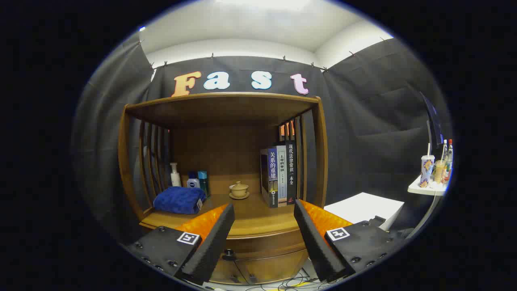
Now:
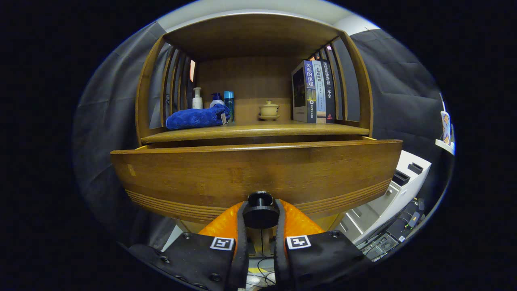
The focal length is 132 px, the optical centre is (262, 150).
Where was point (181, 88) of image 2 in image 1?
[159, 163]
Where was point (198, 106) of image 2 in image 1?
[177, 183]
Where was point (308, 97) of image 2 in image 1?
[270, 188]
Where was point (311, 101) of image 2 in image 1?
[273, 192]
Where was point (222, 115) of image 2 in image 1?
[198, 202]
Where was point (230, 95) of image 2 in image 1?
[204, 176]
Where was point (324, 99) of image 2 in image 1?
[286, 187]
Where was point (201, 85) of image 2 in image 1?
[176, 158]
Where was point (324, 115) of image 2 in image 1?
[285, 200]
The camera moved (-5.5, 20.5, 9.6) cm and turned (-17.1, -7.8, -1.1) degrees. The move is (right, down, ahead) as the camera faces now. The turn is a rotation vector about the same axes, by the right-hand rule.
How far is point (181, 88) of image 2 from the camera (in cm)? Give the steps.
Same point in image 1: (159, 163)
Lens distortion: too large to triangulate
Estimated depth ≈ 38.0 cm
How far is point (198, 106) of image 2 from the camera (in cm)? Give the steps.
Same point in image 1: (177, 183)
Lens distortion: too large to triangulate
Estimated depth ≈ 49.2 cm
